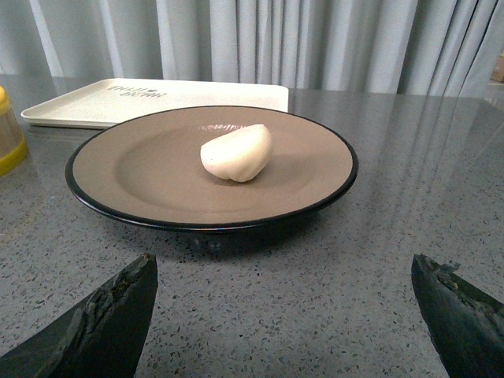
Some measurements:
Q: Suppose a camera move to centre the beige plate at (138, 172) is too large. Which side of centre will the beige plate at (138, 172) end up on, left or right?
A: right
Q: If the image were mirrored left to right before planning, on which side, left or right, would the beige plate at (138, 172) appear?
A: right
